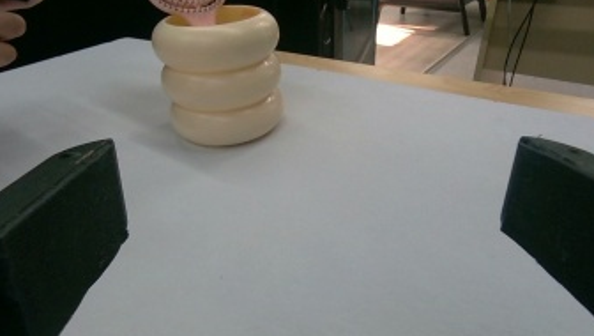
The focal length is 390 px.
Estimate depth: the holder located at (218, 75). 28.9 cm
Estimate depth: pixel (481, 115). 35.4 cm
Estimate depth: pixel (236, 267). 21.3 cm
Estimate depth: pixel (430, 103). 38.2 cm
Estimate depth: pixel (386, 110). 37.4 cm
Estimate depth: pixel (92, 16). 89.3 cm
